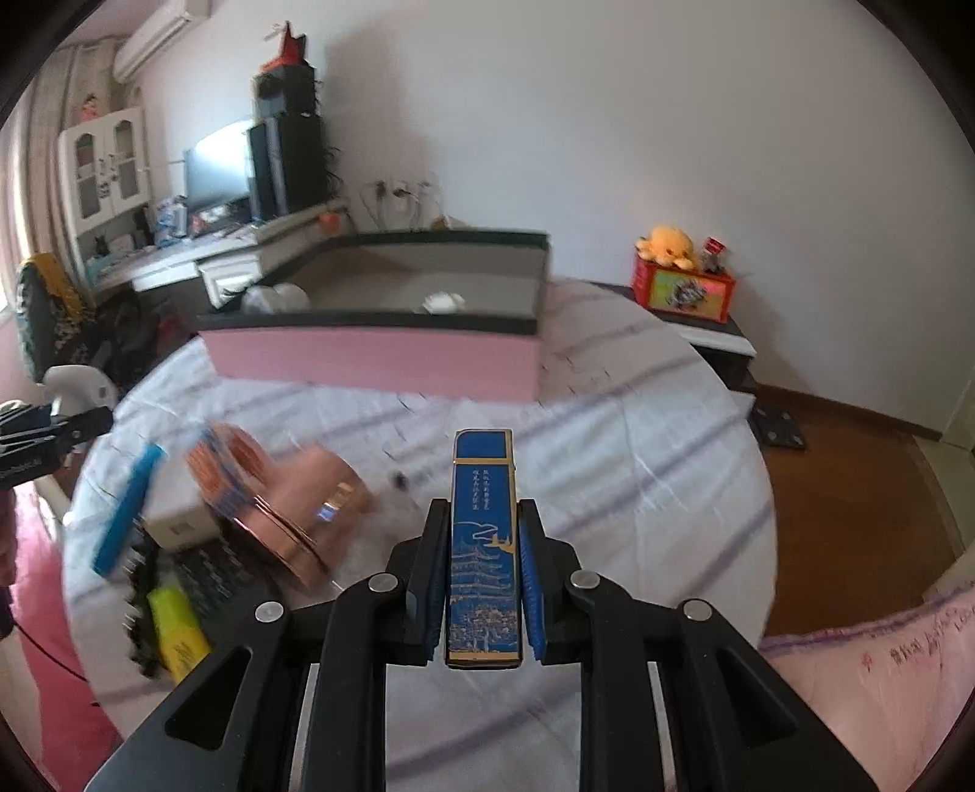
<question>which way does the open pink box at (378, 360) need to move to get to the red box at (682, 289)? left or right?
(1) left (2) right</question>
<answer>2</answer>
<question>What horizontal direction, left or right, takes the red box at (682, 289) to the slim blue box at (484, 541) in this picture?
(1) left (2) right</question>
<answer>1</answer>
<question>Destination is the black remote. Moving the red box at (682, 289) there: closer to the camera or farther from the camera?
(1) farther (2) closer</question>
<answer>2</answer>
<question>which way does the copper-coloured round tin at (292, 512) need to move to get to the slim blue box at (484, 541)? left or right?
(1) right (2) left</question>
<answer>1</answer>
